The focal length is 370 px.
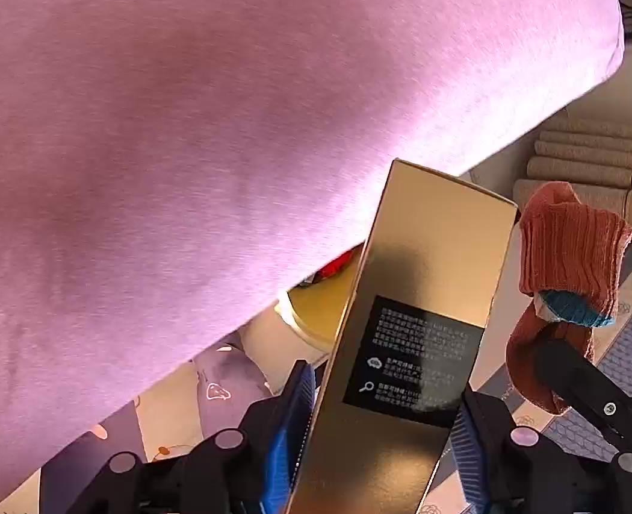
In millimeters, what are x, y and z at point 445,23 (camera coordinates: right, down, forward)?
(60, -120, 153)

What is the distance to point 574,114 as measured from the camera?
0.848 meters

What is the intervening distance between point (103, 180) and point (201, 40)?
0.063 m

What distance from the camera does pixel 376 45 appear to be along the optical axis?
0.476 feet

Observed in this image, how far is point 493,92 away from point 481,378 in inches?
20.26

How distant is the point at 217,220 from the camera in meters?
0.145

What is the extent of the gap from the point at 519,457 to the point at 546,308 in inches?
3.11

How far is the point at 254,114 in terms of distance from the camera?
13.7 cm

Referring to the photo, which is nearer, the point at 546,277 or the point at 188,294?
the point at 546,277

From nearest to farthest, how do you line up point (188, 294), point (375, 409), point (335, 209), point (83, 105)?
point (375, 409)
point (83, 105)
point (188, 294)
point (335, 209)

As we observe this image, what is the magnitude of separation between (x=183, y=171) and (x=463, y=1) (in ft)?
0.535

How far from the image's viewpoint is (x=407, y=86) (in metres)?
0.159

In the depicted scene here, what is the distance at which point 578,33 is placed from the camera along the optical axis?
0.654 feet

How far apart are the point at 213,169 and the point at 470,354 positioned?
0.364 feet

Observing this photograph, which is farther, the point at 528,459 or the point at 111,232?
the point at 111,232

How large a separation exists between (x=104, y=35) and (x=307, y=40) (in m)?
0.082

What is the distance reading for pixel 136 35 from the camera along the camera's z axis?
110 mm

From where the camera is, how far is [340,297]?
669mm

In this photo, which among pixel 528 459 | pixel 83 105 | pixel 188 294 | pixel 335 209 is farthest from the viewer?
pixel 335 209

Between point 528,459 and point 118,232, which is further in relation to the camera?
point 118,232

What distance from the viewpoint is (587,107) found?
795 millimetres

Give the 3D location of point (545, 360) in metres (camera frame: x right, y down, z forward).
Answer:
(0.089, 0.040, 0.121)

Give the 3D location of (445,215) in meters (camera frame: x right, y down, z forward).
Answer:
(0.033, -0.011, 0.091)
